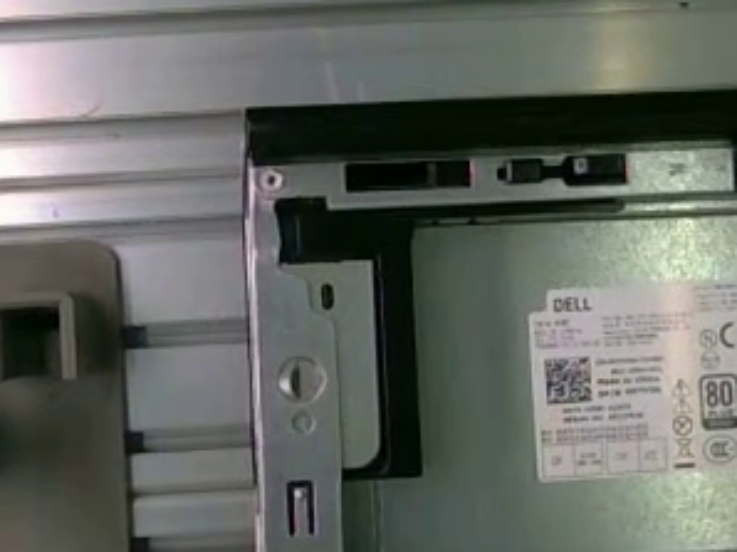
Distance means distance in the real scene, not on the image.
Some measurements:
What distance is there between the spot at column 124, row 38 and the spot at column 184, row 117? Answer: 3.8 cm
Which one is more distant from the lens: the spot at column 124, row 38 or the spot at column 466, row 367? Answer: The spot at column 124, row 38
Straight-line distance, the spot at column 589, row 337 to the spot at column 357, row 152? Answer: 6.7 cm
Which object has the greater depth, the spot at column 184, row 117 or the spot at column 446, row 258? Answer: The spot at column 184, row 117
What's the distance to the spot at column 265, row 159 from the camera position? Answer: 20.4 cm
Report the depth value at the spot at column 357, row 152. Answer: 20.6 cm
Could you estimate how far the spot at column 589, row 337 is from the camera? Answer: 22.3 cm
